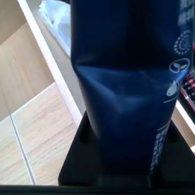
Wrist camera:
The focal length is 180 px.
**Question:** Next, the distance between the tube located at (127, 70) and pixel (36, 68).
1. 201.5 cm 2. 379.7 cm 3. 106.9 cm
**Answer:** 3

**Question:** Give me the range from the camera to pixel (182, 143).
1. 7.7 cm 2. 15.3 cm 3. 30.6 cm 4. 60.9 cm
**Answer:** 1

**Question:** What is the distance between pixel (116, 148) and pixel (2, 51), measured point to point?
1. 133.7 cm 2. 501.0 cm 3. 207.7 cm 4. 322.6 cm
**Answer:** 1

